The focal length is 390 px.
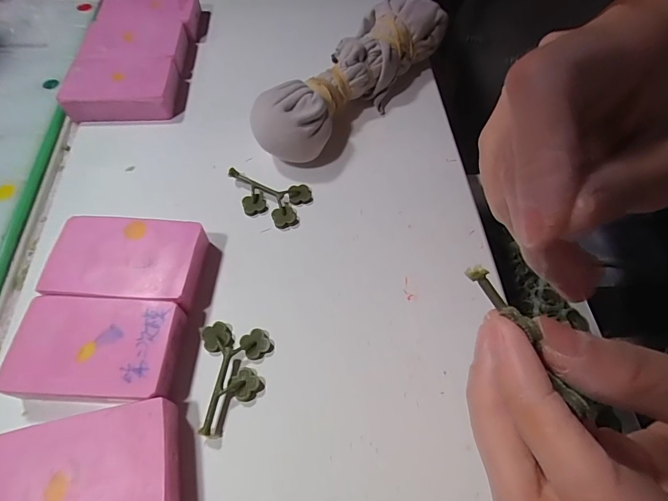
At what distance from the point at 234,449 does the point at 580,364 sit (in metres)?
0.140

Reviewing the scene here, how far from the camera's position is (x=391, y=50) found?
0.864 feet

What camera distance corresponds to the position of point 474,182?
0.302 m

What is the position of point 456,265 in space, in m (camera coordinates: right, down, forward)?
(0.068, 0.008, 0.219)

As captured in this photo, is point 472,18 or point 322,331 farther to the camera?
point 472,18

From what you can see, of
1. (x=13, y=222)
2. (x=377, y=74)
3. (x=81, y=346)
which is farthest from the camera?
(x=377, y=74)

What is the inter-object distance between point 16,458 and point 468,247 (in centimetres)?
22.6

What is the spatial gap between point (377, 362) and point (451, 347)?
0.038 meters

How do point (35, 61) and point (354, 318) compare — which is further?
point (35, 61)

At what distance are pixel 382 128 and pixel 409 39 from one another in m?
0.065

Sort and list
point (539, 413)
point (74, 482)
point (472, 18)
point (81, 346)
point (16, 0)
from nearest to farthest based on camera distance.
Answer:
point (539, 413) < point (74, 482) < point (81, 346) < point (16, 0) < point (472, 18)

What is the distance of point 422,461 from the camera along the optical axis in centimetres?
17.1

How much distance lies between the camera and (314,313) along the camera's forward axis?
204 mm

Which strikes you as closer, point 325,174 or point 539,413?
point 539,413

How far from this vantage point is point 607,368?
10.1 centimetres

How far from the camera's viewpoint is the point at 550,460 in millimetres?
93

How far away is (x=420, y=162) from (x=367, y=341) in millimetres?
127

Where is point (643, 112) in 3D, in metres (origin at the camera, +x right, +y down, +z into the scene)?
(0.091, -0.040, 0.113)

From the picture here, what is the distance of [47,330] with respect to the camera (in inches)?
7.03

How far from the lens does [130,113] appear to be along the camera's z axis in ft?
0.870

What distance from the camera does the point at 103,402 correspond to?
16.3 cm

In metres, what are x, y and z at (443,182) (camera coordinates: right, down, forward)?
(0.070, -0.043, 0.249)

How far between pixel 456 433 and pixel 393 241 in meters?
0.103
